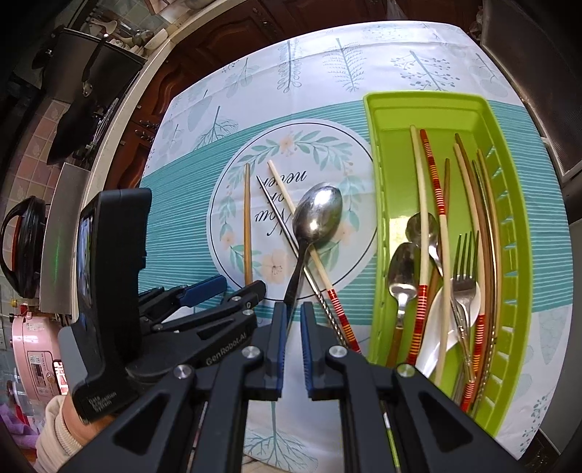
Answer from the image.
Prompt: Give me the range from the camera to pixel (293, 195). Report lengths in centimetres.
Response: 21.6 cm.

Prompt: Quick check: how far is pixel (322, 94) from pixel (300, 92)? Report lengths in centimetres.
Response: 3.3 cm.

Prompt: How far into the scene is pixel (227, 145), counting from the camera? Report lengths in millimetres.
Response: 272 mm.

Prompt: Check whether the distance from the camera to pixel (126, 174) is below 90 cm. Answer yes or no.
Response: Yes.

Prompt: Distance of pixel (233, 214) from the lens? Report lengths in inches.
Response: 9.6 in.

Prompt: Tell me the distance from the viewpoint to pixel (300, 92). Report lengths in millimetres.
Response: 237 mm.

